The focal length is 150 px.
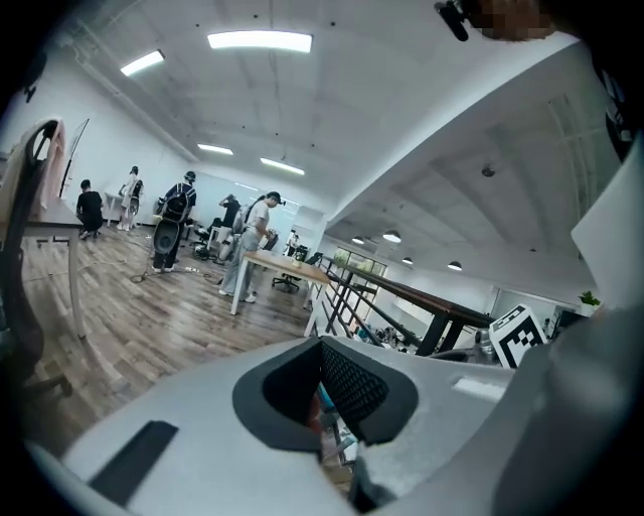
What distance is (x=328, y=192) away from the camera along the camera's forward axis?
490.9 centimetres

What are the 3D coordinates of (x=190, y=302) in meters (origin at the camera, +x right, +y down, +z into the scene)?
(-1.493, 0.503, 1.396)

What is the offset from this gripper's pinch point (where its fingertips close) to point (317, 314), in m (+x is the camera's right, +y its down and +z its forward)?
(-0.063, 0.825, 2.192)

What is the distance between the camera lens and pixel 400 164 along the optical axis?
1305 millimetres

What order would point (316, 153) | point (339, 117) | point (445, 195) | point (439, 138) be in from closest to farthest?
point (439, 138)
point (339, 117)
point (445, 195)
point (316, 153)

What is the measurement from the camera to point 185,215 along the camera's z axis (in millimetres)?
1685

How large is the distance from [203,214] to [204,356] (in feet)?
16.439

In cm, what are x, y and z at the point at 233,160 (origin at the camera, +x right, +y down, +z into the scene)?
(-299.9, -339.3, 429.5)

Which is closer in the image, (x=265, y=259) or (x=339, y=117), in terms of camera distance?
(x=265, y=259)

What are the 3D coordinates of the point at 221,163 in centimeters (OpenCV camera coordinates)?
(-344.3, -331.5, 423.3)

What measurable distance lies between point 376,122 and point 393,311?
8390 millimetres

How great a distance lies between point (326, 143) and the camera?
3.266m

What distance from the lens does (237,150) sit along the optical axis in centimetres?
425.2

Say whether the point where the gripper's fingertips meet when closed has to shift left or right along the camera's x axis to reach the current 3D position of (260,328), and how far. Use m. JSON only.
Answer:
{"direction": "left", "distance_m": 0.689}

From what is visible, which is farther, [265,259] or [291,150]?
[291,150]

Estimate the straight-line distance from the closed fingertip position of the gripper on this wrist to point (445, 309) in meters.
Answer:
0.694

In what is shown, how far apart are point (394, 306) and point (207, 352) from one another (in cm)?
871.1

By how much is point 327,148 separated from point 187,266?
13.574 ft

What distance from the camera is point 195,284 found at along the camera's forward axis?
1.826 m

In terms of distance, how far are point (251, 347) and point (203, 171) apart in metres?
5.975

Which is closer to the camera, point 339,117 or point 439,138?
point 439,138

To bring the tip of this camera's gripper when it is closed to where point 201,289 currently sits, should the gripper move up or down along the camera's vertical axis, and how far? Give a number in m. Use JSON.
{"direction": "down", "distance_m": 0.374}

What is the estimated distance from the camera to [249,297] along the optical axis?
208.1 cm

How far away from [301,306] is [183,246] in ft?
11.720

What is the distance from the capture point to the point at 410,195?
148.11 inches

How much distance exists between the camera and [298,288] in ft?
11.984

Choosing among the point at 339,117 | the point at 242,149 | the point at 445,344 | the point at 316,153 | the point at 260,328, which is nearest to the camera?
the point at 445,344
